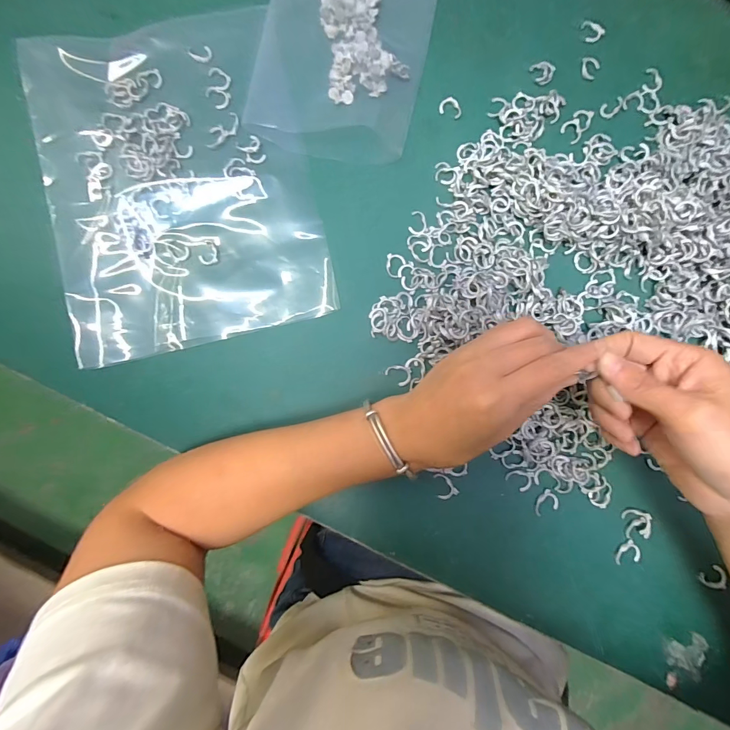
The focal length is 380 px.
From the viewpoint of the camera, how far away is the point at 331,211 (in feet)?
1.091

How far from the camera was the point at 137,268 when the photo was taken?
33.3 cm

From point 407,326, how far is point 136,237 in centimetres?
24.6

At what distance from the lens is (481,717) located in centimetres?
20.1

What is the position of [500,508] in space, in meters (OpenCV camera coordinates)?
(0.112, 0.118, 0.305)

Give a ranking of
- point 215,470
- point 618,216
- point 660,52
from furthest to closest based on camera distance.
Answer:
point 660,52 → point 618,216 → point 215,470

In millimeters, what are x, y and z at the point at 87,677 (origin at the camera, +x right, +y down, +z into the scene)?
(-117, 132, 171)

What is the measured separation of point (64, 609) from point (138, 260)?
25.3 cm

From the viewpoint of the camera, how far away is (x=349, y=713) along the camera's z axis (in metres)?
0.190

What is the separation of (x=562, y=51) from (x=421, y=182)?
18.4cm

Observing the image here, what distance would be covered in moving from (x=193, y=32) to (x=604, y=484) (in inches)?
21.28

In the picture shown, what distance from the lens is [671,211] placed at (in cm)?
29.0

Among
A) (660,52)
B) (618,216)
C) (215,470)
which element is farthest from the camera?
(660,52)

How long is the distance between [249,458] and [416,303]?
0.180 m

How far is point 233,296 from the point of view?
0.331 meters

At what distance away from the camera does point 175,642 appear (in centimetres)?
19.9

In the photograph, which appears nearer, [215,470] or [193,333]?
[215,470]

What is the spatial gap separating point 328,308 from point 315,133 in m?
0.157

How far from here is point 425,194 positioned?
0.329 m

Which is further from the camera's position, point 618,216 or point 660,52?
point 660,52

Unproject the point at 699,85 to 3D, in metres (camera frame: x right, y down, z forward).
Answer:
(0.311, -0.259, 0.323)

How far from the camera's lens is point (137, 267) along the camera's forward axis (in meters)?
0.333

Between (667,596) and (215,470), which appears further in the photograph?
(667,596)
